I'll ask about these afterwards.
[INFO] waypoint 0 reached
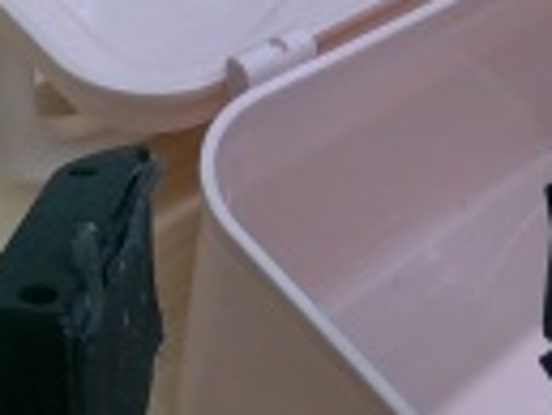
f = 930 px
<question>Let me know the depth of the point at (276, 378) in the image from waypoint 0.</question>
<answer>Approximately 19.3 cm</answer>
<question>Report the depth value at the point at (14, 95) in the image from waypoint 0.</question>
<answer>Approximately 27.2 cm</answer>
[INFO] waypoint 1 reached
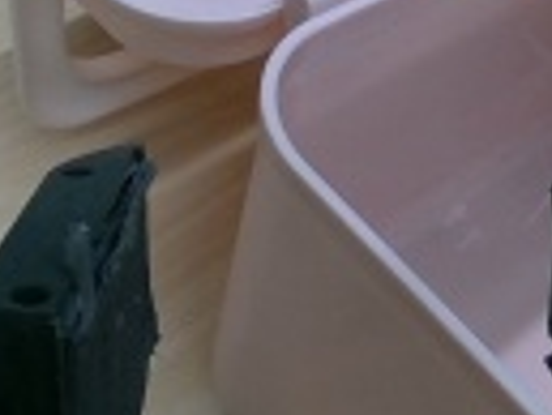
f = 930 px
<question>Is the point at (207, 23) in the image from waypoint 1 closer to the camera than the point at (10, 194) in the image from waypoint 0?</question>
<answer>Yes</answer>
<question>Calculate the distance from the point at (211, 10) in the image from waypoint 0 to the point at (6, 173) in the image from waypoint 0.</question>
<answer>Approximately 11.2 cm</answer>
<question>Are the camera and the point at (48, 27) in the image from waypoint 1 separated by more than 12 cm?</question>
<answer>Yes</answer>
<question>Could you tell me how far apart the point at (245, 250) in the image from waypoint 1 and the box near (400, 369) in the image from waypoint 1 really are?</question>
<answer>Approximately 4.6 cm</answer>
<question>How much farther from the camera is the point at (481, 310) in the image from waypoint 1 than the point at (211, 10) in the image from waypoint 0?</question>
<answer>4.0 cm</answer>
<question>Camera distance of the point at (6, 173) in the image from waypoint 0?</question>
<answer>Approximately 32.8 cm</answer>
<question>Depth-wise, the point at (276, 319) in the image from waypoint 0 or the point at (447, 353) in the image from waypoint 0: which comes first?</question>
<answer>The point at (276, 319) in the image from waypoint 0</answer>
